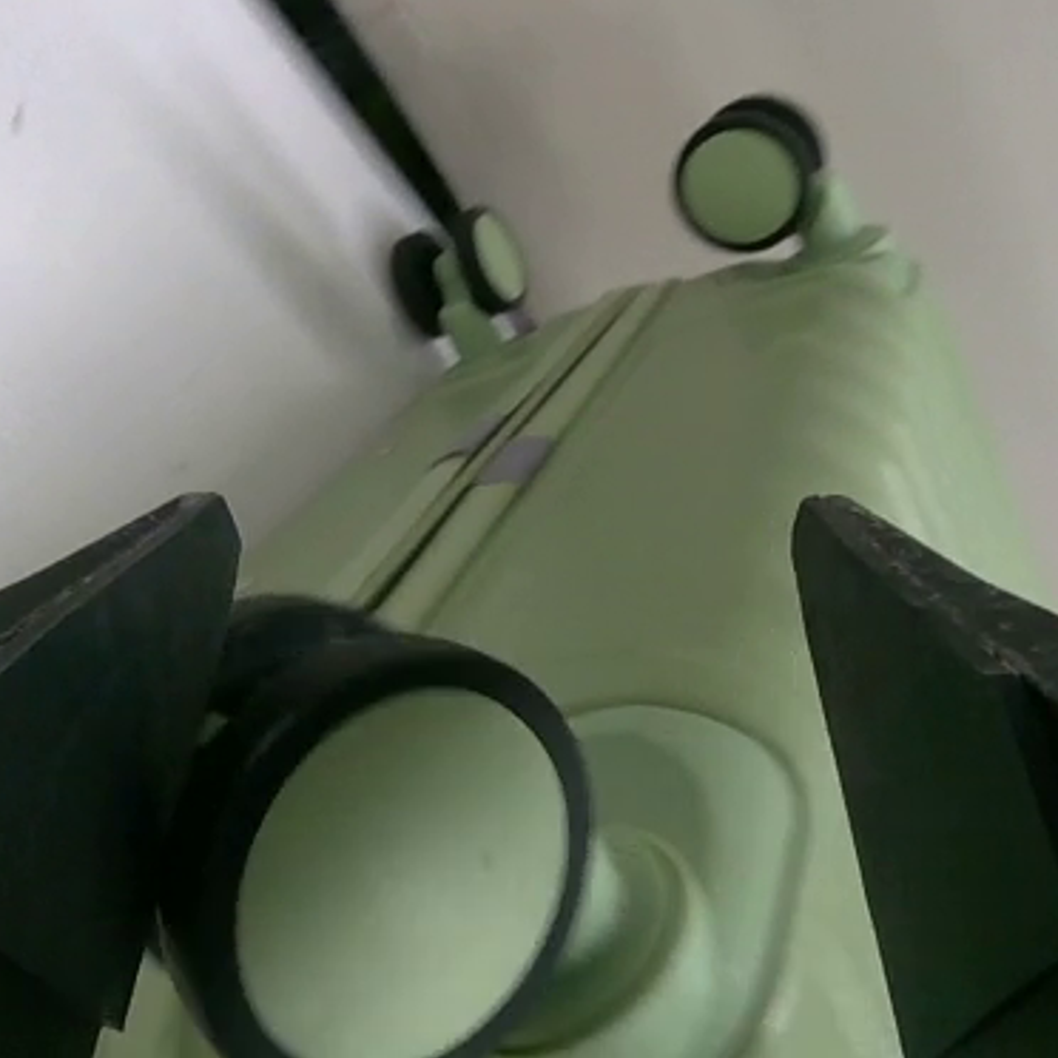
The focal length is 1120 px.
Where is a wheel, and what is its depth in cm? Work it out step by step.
Location: (746, 172)
Opposite edges: (723, 245), (772, 97)
Span in the image = sqrt((772 - 723)^2 + (245 - 97)^2) = 156 px
Physical span ≈ 6.1 cm
Depth = focal length * physical span / span in the image = 1120 * 6.1 / 156 = 43.8 cm
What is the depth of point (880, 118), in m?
0.539
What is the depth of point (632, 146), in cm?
57.6
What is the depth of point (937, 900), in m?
0.097
